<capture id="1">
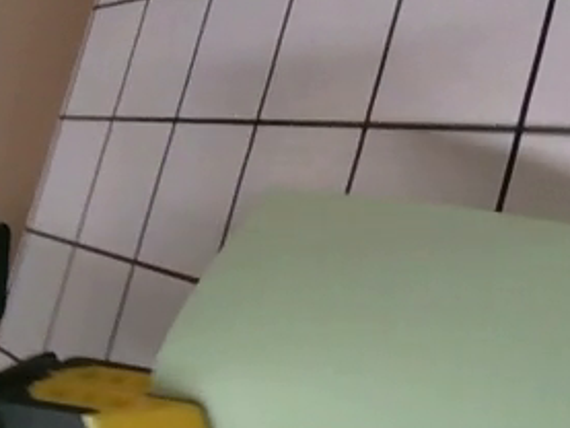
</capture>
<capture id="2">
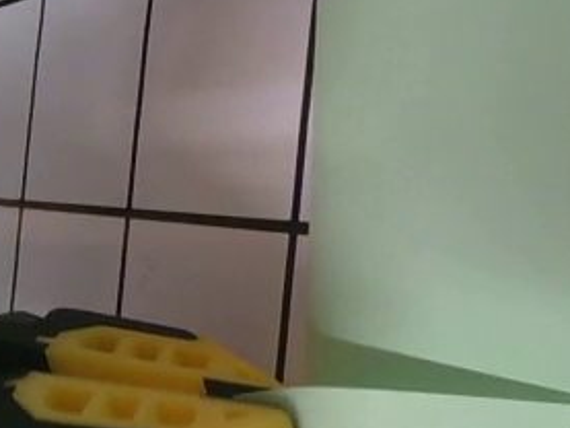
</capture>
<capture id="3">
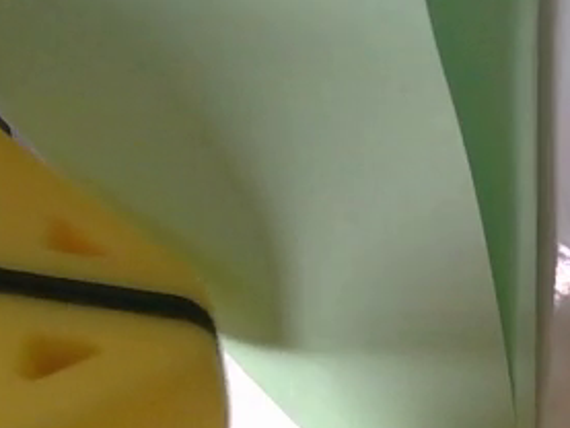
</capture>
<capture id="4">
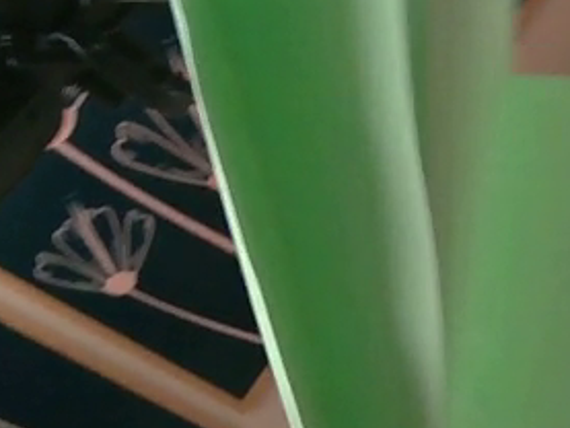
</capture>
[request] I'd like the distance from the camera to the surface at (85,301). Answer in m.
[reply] Around 0.807 metres
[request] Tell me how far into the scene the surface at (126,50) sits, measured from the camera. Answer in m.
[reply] Around 0.266 metres
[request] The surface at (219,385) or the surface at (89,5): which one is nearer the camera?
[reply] The surface at (89,5)
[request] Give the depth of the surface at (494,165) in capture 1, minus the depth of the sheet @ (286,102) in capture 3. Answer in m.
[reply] 0.260 metres
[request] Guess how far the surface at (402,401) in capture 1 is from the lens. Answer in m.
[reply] Around 0.286 metres
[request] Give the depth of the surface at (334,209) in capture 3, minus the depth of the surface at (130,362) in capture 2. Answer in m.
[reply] -0.126 metres
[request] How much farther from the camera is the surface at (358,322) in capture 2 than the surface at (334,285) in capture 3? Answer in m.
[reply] 0.133 metres
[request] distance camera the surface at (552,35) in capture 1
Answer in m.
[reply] Around 0.333 metres
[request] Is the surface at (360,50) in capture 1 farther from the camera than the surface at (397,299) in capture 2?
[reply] Yep
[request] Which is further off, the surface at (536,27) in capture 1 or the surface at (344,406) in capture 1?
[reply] The surface at (536,27) in capture 1
